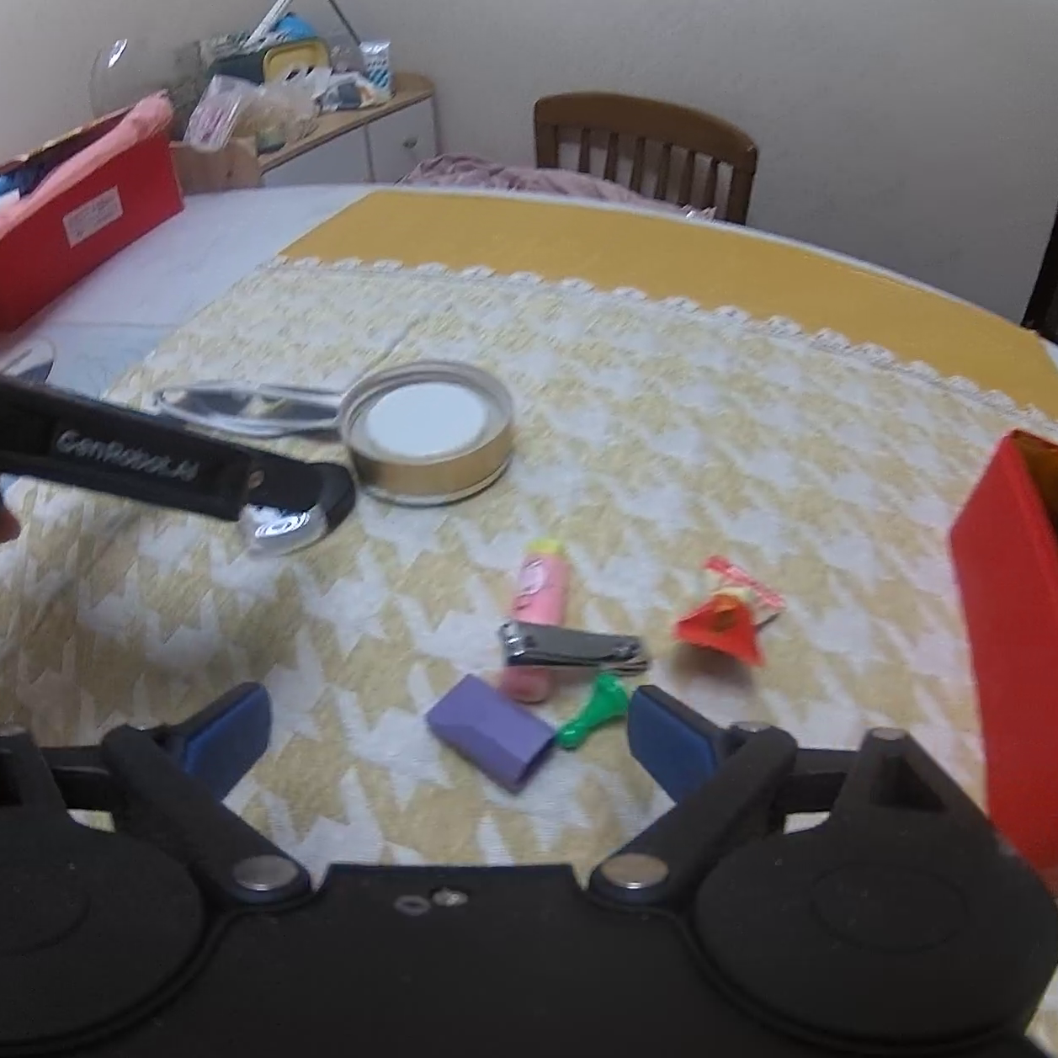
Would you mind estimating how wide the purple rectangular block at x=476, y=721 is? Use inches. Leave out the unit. 0.9
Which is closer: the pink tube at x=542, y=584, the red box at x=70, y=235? pink tube
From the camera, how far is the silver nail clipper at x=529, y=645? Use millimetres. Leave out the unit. 185
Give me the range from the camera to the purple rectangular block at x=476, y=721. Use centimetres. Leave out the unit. 18.5
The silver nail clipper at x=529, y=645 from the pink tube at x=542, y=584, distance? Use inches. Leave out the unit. 1.4
